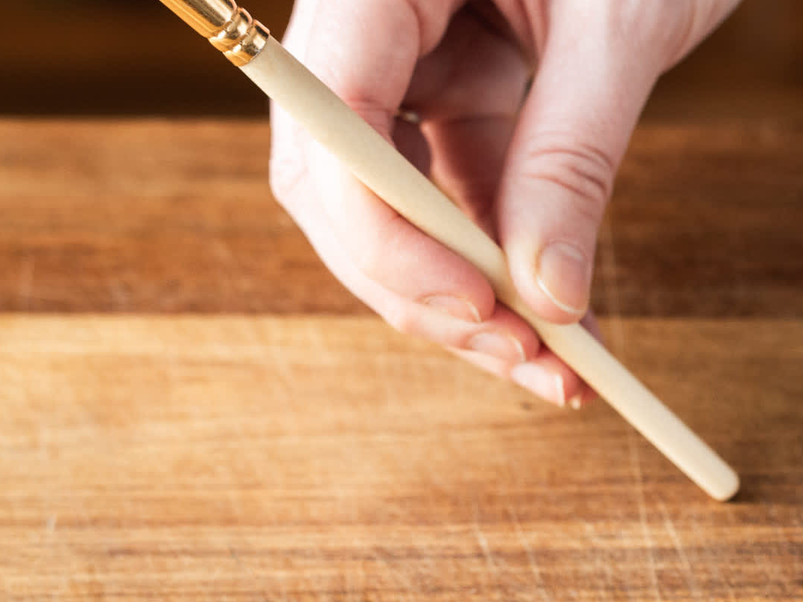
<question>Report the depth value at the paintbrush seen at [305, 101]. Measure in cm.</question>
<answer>43.2</answer>
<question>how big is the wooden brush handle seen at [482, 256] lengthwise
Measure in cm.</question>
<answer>13.0</answer>
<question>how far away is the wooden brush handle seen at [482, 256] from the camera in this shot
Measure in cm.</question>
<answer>46.7</answer>
